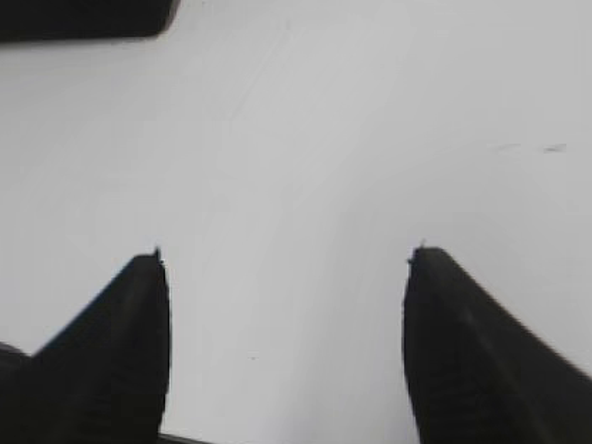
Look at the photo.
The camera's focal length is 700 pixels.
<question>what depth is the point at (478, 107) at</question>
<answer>About 37.4 centimeters</answer>
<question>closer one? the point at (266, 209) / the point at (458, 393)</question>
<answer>The point at (458, 393)</answer>
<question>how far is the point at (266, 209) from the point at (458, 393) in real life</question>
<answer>About 26.3 centimeters</answer>
